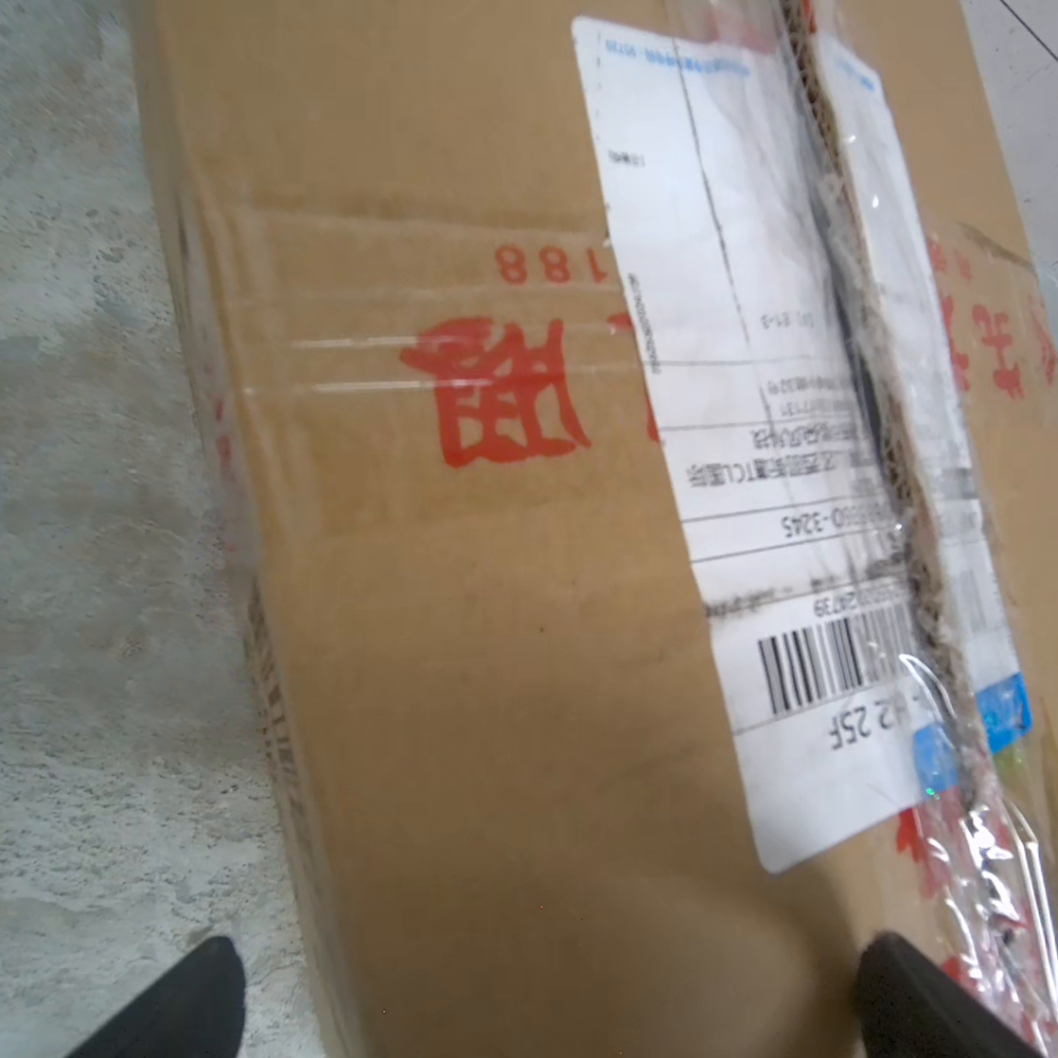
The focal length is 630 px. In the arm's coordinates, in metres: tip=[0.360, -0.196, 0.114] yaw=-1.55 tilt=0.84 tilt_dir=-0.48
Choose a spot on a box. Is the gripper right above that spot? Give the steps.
Box: at (569, 960)
Going straight down, the gripper lands at: (541, 973)
Gap right in the picture ≈ -0.010 m (measured in the arm's xy plane; from this camera angle, the point appears right of the landing spot)
Gap up in the picture ≈ 0.008 m
Picture right, in the arm's axes = (cos(yaw), sin(yaw)) = (cos(-1.55), sin(-1.55)) = (0.021, -1.000)
Picture up, in the arm's axes = (-sin(yaw), cos(yaw)) = (1.000, 0.021)
Move = gap right × picture right + gap up × picture up = -0.010 × (0.021, -1.000) + 0.008 × (1.000, 0.021) = (0.008, 0.010) m
New position = tip + move = (0.360, -0.196) + (0.008, 0.010) = (0.368, -0.186) m
Length of the move = √(0.008² + 0.010²) = 0.013 m
Lined up (within 0.02 m)? 0.013 < 0.02, so yes
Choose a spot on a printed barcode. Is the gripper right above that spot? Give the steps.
Printed barcode: at (839, 656)
Going straight down, the gripper lands at: (541, 973)
Gap right in the picture ≈ 0.041 m
Gap up in the picture ≈ 0.044 m
Picture right, in the arm's axes = (cos(yaw), sin(yaw)) = (cos(-1.55), sin(-1.55)) = (0.021, -1.000)
Picture up, in the arm's axes = (-sin(yaw), cos(yaw)) = (1.000, 0.021)
Move = gap right × picture right + gap up × picture up = 0.041 × (0.021, -1.000) + 0.044 × (1.000, 0.021) = (0.045, -0.040) m
New position = tip + move = (0.360, -0.196) + (0.045, -0.040) = (0.405, -0.236) m
Length of the move = √(0.045² + (-0.040)²) = 0.060 m
Lined up (within 0.02 m)? 0.060 ≥ 0.02, so no
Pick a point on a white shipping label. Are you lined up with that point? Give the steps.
White shipping label: at (695, 124)
Going straight down, the gripper lands at: (541, 973)
Gap right in the picture ≈ 0.015 m
Gap up in the picture ≈ 0.129 m
Picture right, in the arm's axes = (cos(yaw), sin(yaw)) = (cos(-1.55), sin(-1.55)) = (0.021, -1.000)
Picture up, in the arm's axes = (-sin(yaw), cos(yaw)) = (1.000, 0.021)
Move = gap right × picture right + gap up × picture up = 0.015 × (0.021, -1.000) + 0.129 × (1.000, 0.021) = (0.129, -0.012) m
New position = tip + move = (0.360, -0.196) + (0.129, -0.012) = (0.489, -0.208) m
Length of the move = √(0.129² + (-0.012)²) = 0.130 m
Lined up (within 0.02 m)? 0.130 ≥ 0.02, so no
